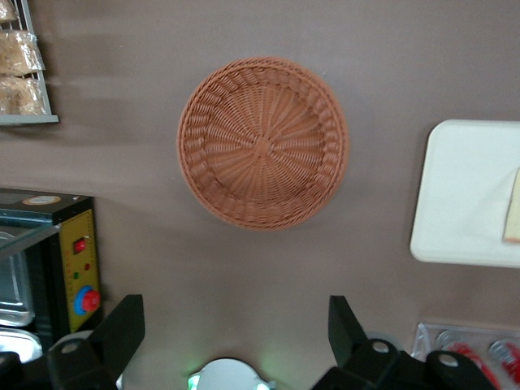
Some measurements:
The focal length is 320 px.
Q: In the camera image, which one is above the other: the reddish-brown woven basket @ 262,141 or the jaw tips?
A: the reddish-brown woven basket @ 262,141
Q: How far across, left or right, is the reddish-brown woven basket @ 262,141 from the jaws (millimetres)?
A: 16 millimetres to the right
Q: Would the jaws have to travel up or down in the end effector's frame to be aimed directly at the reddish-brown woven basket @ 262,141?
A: up
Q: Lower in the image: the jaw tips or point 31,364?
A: point 31,364
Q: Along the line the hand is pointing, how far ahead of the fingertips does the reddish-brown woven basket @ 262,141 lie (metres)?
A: 0.432 metres
